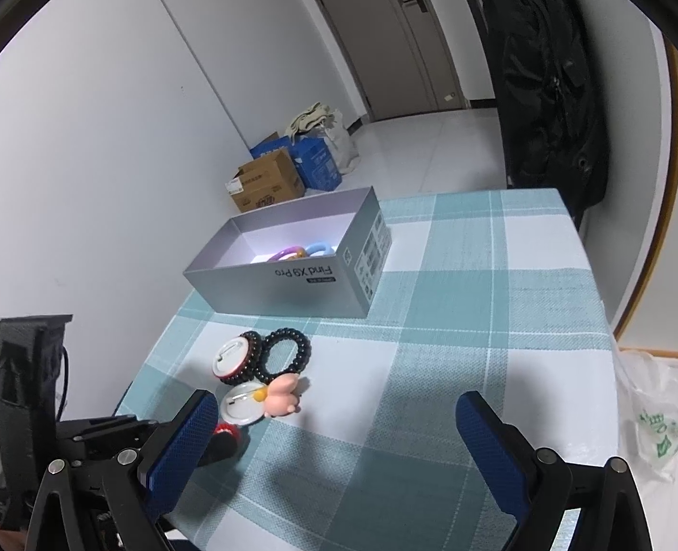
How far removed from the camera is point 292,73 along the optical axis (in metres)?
1.572

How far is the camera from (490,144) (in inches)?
52.09

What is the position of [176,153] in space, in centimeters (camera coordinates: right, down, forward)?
(-64.3, -50.9, 98.4)

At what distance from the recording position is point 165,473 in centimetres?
5.6

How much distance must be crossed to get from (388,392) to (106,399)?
1.077 metres

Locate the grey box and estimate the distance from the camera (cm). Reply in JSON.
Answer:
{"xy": [292, 273], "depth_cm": 20.9}

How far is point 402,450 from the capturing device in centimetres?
13.6

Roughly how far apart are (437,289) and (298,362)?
11.7 centimetres

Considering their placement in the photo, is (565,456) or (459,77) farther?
(459,77)

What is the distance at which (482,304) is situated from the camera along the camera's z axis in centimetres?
18.7

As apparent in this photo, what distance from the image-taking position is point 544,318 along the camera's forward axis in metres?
0.156

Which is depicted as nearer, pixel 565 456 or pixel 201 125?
pixel 565 456

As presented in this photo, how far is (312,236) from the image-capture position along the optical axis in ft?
1.010

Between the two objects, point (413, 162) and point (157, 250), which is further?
point (413, 162)

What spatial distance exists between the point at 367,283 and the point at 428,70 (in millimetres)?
2384

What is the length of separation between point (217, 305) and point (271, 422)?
0.155 metres

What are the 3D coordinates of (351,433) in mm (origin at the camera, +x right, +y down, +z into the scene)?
(8, 92, 155)

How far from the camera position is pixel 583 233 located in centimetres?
44.8
